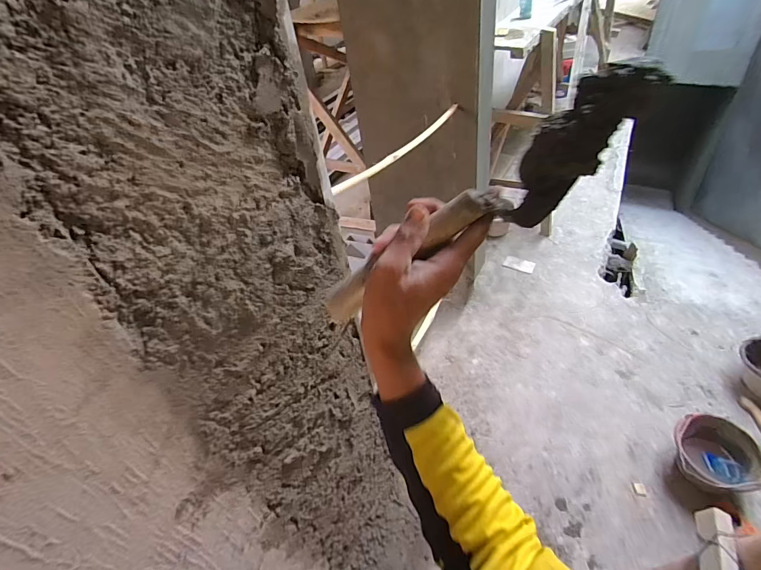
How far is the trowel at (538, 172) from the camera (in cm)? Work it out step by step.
Edge pixels: (346, 322), (654, 63)
Physical span ~ 33.7 cm
Apparent span = sqrt((654 - 346)**2 + (322 - 63)**2) = 402 px
Focal length ~ 400 px
Distance from the camera = focal length * physical span / apparent span = 400 * 33.7 / 402 = 33.5 cm
